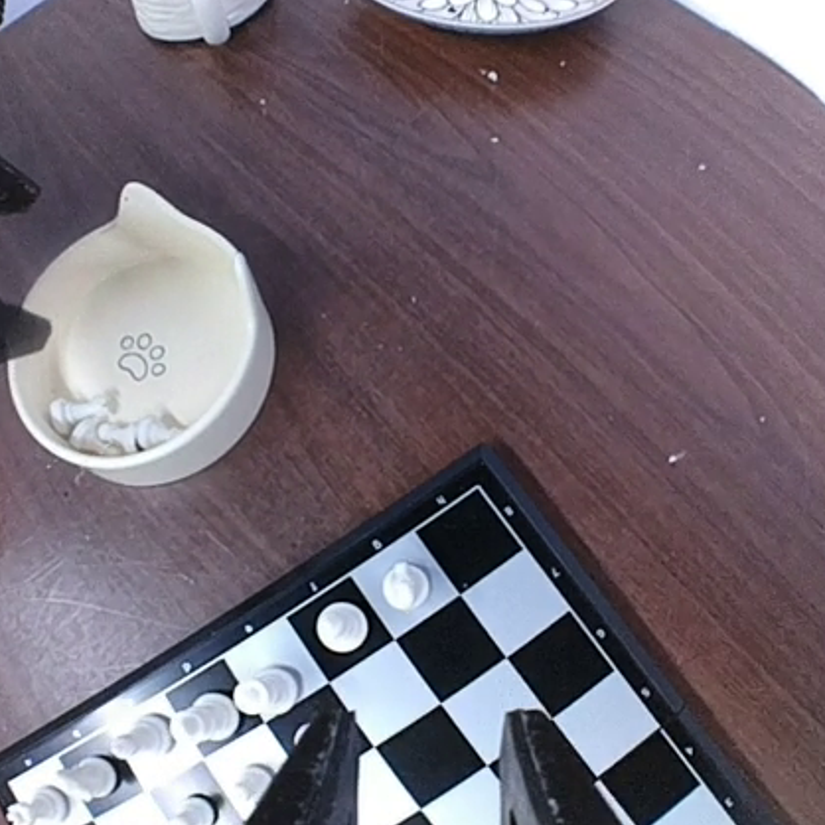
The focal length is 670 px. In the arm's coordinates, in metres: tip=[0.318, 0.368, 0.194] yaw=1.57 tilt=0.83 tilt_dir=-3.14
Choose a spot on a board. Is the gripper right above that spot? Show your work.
Board: pixel (516, 632)
Spot straight below the gripper: (437, 697)
Gap right in the picture ≈ 0.032 m
Gap up in the picture ≈ 0.025 m
Picture right, in the arm's axes = (cos(yaw), sin(yaw)) = (cos(1.57), sin(1.57)) = (0.001, 1.000)
Picture up, in the arm's axes = (-sin(yaw), cos(yaw)) = (-1.000, 0.001)
Move = gap right * picture right + gap up * picture up = 0.032 * (0.001, 1.000) + 0.025 * (-1.000, 0.001) = (-0.025, 0.032) m
New position = tip + move = (0.318, 0.368) + (-0.025, 0.032) = (0.293, 0.400) m
Distance to move = sqrt((-0.025)^2 + 0.032^2) = 0.041 m
Lined up (within 0.02 m)? 0.041 >= 0.02, so no
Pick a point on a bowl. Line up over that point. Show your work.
Bowl: pixel (152, 302)
Spot straight below the gripper: (437, 697)
Gap right in the picture ≈ -0.136 m
Gap up in the picture ≈ 0.181 m
Picture right, in the arm's axes = (cos(yaw), sin(yaw)) = (cos(1.57), sin(1.57)) = (0.001, 1.000)
Picture up, in the arm's axes = (-sin(yaw), cos(yaw)) = (-1.000, 0.001)
Move = gap right * picture right + gap up * picture up = -0.136 * (0.001, 1.000) + 0.181 * (-1.000, 0.001) = (-0.181, -0.136) m
New position = tip + move = (0.318, 0.368) + (-0.181, -0.136) = (0.137, 0.232) m
Distance to move = sqrt((-0.181)^2 + (-0.136)^2) = 0.226 m
Lined up already (within 0.02 m)? 0.226 >= 0.02, so no
